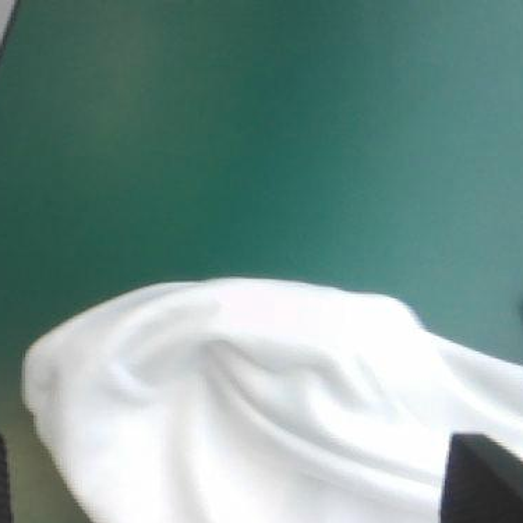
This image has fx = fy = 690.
distance from camera to the T-shirt @ [257, 448] (m): 0.275
the T-shirt @ [257, 448] lateral side: right
